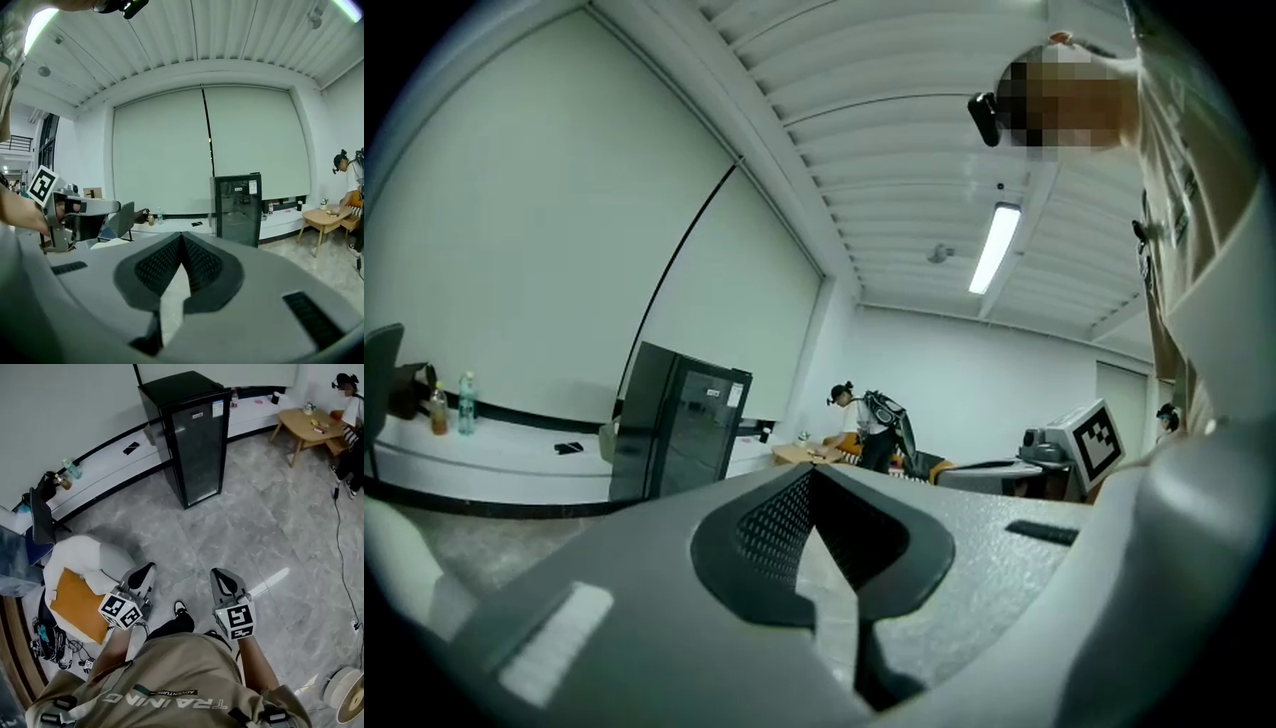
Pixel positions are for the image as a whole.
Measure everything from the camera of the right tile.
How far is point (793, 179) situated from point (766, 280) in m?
0.95

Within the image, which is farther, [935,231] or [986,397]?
[986,397]

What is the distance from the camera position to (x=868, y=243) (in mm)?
2373

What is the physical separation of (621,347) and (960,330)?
377.4 centimetres

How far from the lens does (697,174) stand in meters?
1.06

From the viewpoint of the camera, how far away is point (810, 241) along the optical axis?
216.6 cm

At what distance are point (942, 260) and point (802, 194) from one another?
1.43m

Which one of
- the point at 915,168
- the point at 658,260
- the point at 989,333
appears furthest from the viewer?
the point at 989,333

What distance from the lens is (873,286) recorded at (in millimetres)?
3269

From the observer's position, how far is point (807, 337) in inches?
103.63

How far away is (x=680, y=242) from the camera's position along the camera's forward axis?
1164 mm

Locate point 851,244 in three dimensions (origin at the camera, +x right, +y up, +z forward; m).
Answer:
(0.464, 1.430, 2.492)

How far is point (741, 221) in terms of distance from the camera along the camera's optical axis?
1.51 metres

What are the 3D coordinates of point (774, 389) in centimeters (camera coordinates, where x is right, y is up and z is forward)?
(-43.5, -32.8, 230.8)

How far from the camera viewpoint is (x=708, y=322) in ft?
4.87

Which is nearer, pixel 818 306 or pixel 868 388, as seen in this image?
pixel 818 306

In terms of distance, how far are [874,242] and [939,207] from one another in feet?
2.84
